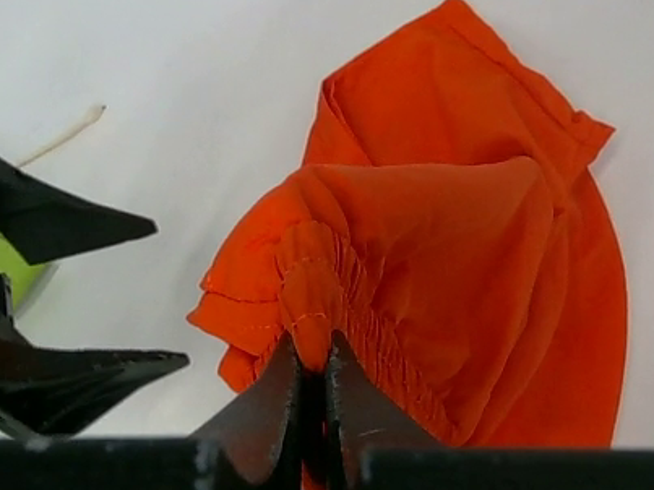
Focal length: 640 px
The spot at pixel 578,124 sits 19.2 in from the camera.
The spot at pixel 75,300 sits 22.0 in from the camera.
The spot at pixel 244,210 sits 21.7 in from the camera.
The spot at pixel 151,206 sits 22.7 in from the camera.
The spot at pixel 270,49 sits 23.8 in from the camera.
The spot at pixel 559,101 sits 19.6 in from the camera.
